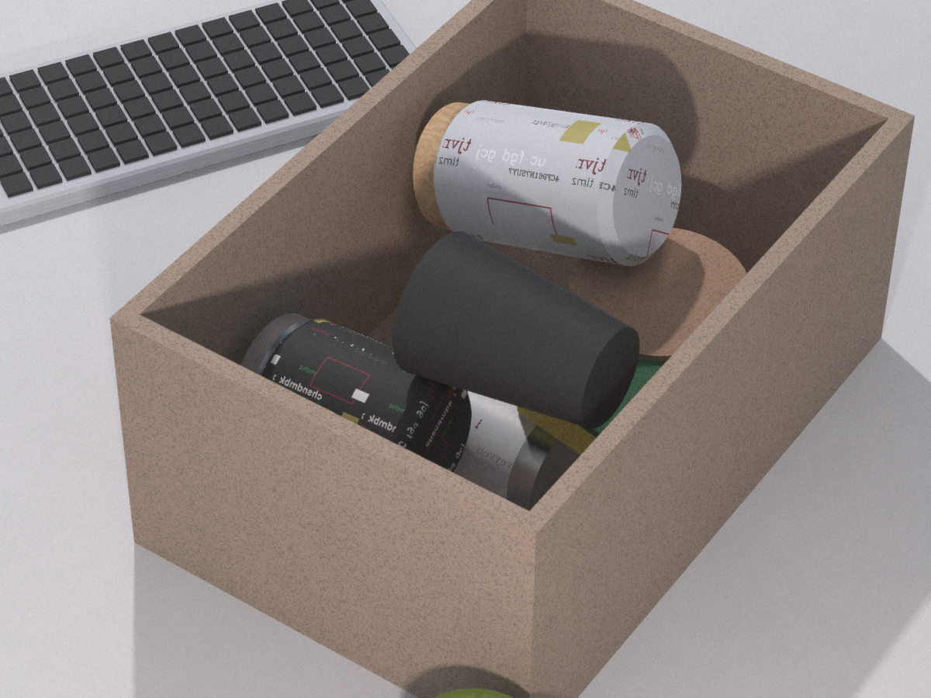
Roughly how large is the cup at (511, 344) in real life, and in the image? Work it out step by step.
True size ~ 12.5 cm
Endpoints: (406, 285), (618, 406)
Size in pixels = sqrt((618 - 406)**2 + (406 - 285)**2) = 244 px
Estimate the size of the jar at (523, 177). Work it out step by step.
True size ~ 15.1 cm
Endpoints: (414, 162), (679, 200)
Size in pixels = sqrt((679 - 414)**2 + (200 - 162)**2) = 268 px
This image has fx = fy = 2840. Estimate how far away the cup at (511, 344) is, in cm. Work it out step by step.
Depth = focal length * true size / size in pixels = 2840 * 12.5 / 244 = 145.5 cm
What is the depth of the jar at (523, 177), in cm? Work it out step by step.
Depth = focal length * true size / size in pixels = 2840 * 15.1 / 268 = 160.0 cm
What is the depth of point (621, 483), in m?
1.411
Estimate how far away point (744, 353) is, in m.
1.488
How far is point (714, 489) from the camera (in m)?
1.537
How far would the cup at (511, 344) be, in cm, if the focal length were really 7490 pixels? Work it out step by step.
Depth = focal length * true size / size in pixels = 7490 * 12.5 / 244 = 383.7 cm
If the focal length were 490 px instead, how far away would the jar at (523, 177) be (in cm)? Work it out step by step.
Depth = focal length * true size / size in pixels = 490 * 15.1 / 268 = 27.6 cm
